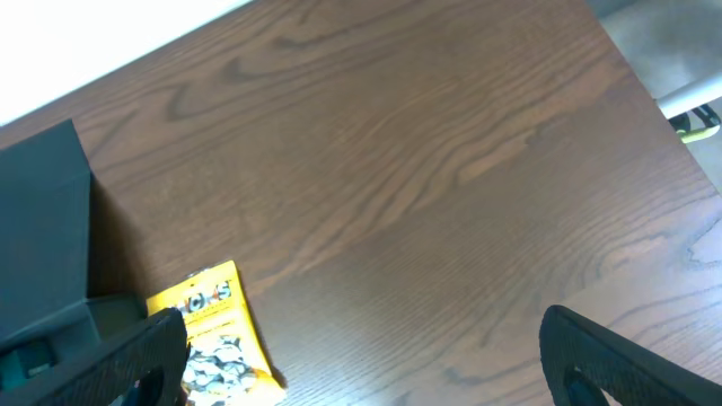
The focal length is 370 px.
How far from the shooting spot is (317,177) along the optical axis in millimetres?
457

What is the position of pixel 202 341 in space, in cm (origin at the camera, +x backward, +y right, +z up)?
(-41.2, -17.6, -15.9)

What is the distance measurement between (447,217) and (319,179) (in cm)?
16.4

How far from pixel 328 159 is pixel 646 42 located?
135.4 cm

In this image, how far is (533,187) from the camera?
0.453 metres

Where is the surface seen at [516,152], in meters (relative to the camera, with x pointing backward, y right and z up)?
(-0.459, 0.199, 0.061)

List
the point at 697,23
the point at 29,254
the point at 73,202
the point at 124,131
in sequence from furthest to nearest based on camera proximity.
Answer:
1. the point at 697,23
2. the point at 124,131
3. the point at 73,202
4. the point at 29,254

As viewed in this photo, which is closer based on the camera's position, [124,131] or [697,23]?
[124,131]

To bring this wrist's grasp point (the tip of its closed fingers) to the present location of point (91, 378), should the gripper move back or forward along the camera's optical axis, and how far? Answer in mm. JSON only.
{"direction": "back", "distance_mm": 32}

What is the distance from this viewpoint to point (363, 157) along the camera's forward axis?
460mm

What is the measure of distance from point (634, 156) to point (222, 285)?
0.532 meters

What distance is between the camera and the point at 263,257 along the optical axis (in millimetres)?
445

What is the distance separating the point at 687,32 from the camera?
3.992ft

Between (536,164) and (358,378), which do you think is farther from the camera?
(536,164)

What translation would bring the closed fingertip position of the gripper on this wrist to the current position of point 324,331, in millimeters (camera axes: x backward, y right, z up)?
(-338, -39, -119)

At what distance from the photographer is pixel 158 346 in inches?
3.25

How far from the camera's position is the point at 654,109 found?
0.464m

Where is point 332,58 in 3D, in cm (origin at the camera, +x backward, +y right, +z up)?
(-47.8, -3.3, 18.7)

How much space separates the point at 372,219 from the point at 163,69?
0.339 metres

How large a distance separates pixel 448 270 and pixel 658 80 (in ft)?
4.179

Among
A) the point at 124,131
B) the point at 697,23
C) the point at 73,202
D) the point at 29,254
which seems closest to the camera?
the point at 29,254

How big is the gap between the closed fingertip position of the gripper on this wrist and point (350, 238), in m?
0.353

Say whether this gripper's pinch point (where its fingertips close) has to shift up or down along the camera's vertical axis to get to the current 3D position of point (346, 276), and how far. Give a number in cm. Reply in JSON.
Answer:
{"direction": "down", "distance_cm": 5.6}

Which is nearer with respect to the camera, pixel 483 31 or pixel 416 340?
pixel 416 340

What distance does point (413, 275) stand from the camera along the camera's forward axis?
1.444 feet

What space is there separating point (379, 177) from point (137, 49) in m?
0.359

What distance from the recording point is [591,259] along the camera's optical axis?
1.444ft
